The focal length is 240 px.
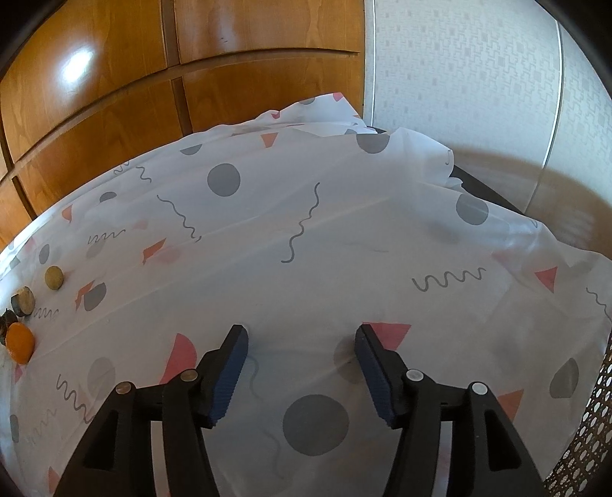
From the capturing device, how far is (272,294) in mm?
140

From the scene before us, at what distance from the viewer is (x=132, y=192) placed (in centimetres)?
22.6

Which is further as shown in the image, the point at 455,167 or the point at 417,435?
the point at 455,167

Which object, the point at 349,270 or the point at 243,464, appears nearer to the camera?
the point at 243,464

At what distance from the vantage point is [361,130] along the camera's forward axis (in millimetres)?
308

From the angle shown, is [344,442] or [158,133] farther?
[158,133]

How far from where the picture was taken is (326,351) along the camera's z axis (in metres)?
0.114

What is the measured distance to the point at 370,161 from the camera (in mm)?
180

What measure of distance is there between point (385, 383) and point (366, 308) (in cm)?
6.1

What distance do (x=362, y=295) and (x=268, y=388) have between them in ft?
0.245

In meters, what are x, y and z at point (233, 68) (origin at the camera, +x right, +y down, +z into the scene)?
(-0.114, -0.335, 0.281)

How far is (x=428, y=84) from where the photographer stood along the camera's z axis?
278 mm

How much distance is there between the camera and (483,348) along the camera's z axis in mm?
102

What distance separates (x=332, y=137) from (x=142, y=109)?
1.094ft

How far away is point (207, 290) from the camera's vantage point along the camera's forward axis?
0.471ft

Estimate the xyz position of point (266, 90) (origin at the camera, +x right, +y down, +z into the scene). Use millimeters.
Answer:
(-63, -318, 335)

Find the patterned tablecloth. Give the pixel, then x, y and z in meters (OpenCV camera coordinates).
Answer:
(344,237), at (0.032, -0.021, 0.169)

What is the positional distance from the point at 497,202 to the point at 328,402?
1.004 feet

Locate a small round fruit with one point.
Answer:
(54, 278)
